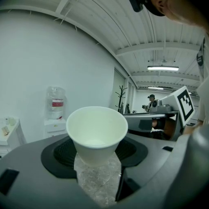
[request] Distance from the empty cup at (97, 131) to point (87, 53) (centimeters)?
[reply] approximately 156 centimeters
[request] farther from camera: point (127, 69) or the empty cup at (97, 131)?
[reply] point (127, 69)
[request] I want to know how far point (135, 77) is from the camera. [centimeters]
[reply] approximately 329 centimeters
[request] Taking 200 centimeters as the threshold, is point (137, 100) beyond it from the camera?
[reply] yes
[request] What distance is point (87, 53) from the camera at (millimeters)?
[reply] approximately 1080 millimeters
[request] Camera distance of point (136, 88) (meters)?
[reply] approximately 4.39 meters
